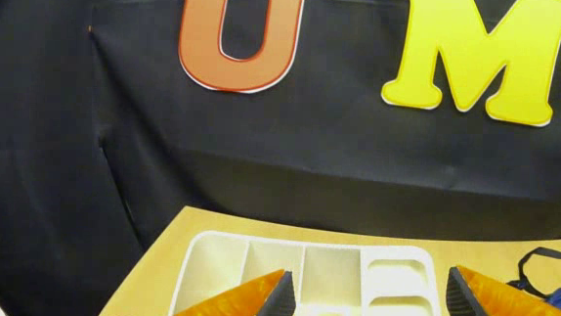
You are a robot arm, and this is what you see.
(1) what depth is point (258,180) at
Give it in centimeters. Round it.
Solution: 66 cm.
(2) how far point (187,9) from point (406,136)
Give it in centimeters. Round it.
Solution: Just about 51 cm.
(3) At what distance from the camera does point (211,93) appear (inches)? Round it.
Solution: 23 in from the camera.
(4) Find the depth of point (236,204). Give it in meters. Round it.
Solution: Somewhere near 0.72 m.
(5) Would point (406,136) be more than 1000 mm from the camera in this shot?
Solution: No
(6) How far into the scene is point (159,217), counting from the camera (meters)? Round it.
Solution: The depth is 0.84 m.
